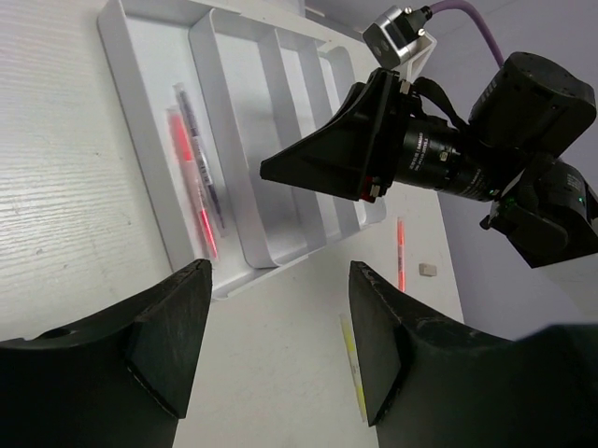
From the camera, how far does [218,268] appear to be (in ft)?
1.178

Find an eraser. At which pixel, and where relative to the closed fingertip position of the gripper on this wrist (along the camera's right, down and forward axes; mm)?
(429,269), offset (274, 65, 567)

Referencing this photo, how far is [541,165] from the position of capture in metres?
0.271

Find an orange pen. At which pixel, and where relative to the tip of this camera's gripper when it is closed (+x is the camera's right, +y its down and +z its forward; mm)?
[402,253], offset (201, 29, 501)

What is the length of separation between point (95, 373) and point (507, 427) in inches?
2.49

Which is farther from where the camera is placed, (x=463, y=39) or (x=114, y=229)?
(x=463, y=39)

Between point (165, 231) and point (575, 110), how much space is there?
0.318 m

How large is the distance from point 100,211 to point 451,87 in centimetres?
80.1

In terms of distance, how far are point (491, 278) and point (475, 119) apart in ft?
2.207

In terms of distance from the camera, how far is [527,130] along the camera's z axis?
26.0 centimetres

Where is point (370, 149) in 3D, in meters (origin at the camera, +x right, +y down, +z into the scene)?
(0.060, -0.060, 0.280)

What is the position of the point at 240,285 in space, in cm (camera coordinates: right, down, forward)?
(-4.9, 5.5, 35.2)

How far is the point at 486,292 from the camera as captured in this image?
85.2 cm

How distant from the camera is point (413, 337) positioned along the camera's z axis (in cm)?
7.2

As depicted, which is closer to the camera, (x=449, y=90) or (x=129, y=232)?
(x=129, y=232)

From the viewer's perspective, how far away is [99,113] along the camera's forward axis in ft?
0.974

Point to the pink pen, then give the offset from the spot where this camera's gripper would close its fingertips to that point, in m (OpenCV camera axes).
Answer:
(192, 178), offset (-0.090, -0.063, 0.200)

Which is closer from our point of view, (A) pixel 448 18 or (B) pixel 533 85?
(B) pixel 533 85

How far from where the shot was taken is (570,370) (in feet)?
0.114

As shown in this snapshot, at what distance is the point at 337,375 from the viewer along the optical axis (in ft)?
1.556
